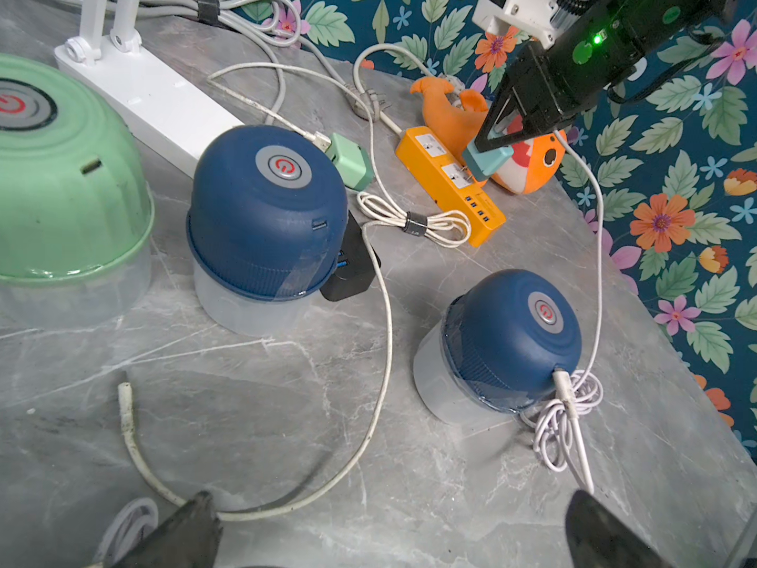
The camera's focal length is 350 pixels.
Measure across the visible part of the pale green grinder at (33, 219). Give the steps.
True size ≈ 12.5 cm
Edge pixels: (33, 60), (33, 326)
Size in the image = 326 − 60 = 266 px
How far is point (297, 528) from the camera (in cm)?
21.2
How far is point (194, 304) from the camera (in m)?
0.248
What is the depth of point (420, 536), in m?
0.240
